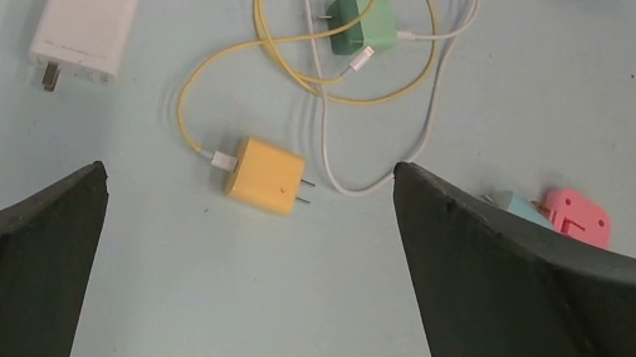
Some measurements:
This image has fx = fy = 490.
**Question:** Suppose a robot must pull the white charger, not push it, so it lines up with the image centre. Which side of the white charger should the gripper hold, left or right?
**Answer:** right

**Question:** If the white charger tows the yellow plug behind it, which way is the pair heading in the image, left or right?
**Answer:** left

